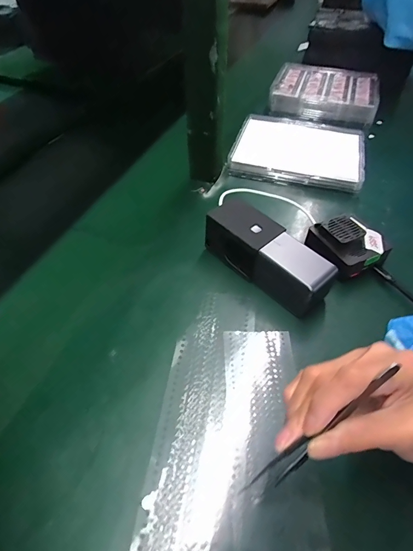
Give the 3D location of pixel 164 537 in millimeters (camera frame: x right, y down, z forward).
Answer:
(-32, 195, 252)

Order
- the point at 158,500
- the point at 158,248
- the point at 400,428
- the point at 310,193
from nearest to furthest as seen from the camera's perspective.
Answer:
the point at 400,428 → the point at 158,500 → the point at 158,248 → the point at 310,193

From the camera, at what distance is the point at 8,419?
11.02 inches

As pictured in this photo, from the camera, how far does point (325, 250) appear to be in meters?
0.42

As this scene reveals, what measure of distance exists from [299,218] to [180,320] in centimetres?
21.5

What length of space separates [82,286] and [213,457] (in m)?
0.25

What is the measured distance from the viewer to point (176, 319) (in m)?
0.38

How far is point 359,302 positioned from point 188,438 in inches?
10.16

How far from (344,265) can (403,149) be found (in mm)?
373

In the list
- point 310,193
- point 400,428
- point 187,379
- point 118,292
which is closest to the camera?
point 400,428

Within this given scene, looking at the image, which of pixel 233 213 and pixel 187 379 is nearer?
pixel 187 379

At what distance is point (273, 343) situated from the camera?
35.6cm

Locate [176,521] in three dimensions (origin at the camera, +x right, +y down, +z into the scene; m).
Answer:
(-0.023, 0.187, 0.258)

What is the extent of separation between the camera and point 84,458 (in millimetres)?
283

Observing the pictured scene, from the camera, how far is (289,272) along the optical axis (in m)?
0.36

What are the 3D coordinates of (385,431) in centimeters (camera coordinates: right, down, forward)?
(9.5, 8.3, 17.9)

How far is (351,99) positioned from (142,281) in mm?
537

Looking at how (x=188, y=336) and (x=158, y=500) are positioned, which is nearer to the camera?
(x=158, y=500)

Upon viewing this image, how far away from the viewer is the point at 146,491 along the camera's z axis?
271 mm

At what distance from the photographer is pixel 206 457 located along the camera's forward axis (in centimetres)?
28.8

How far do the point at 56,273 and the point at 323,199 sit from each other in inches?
16.13

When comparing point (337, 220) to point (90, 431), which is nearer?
point (90, 431)

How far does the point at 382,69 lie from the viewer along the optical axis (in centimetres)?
73.4
